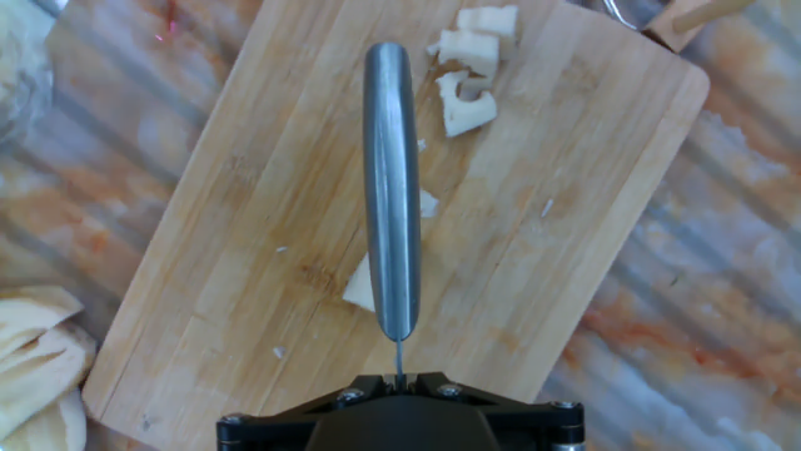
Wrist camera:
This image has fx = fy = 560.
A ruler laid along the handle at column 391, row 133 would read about 9 centimeters.
